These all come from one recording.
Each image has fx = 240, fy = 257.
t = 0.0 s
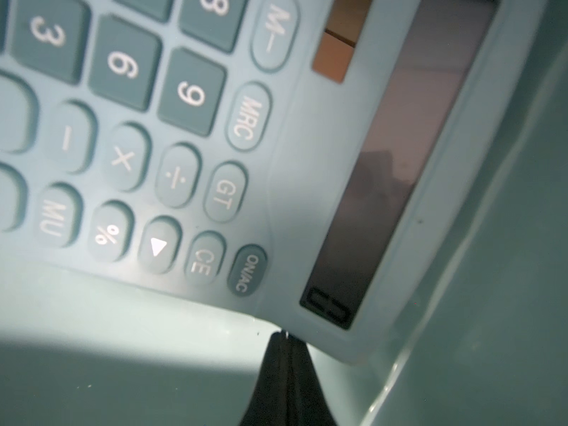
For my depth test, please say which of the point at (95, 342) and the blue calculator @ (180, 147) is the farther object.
The point at (95, 342)
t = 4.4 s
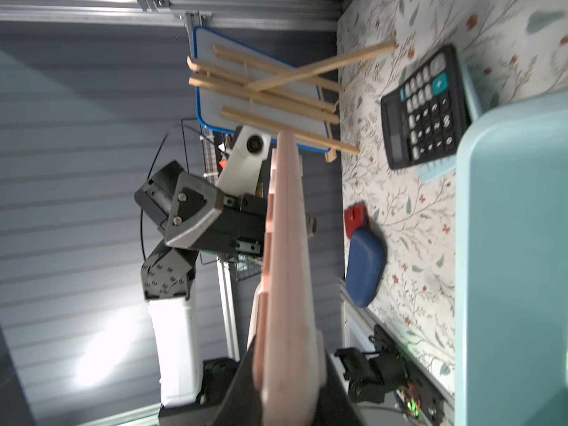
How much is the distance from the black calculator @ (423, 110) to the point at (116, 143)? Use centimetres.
About 66.5 cm
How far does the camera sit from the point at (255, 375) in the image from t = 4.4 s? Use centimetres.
About 6.9 cm
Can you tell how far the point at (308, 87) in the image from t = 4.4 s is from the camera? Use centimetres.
About 56.8 cm
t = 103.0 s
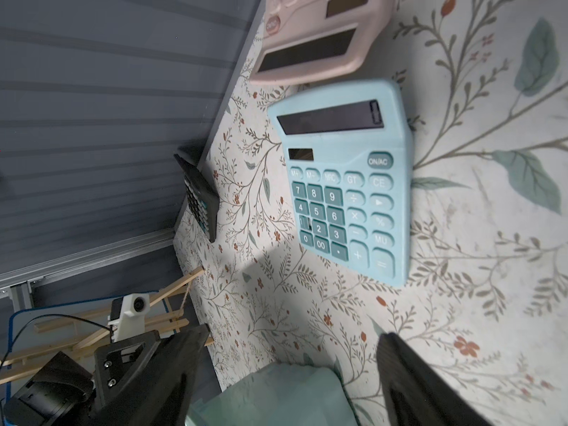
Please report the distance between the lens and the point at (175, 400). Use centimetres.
About 9.1 cm
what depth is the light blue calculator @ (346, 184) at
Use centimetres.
About 18.8 cm
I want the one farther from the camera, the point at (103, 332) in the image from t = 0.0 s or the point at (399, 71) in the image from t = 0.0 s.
The point at (103, 332) in the image from t = 0.0 s
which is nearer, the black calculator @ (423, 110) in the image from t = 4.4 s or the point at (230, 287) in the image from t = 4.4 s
The black calculator @ (423, 110) in the image from t = 4.4 s
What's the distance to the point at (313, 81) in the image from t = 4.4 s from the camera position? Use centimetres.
About 58.3 cm
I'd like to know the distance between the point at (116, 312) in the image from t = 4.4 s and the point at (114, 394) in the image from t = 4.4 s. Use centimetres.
About 24.5 cm
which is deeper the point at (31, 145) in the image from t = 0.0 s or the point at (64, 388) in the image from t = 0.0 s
The point at (64, 388) in the image from t = 0.0 s
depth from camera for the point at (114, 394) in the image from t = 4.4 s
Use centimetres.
About 71.5 cm
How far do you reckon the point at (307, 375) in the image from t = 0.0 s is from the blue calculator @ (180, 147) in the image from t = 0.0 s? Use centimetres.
About 7.3 cm
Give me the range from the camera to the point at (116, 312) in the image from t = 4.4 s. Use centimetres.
About 67.2 cm
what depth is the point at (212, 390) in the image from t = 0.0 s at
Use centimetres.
About 12.7 cm
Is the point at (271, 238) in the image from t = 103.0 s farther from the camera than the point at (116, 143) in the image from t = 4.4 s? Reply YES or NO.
NO
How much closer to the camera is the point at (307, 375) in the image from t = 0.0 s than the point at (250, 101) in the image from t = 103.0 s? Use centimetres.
23.0 cm
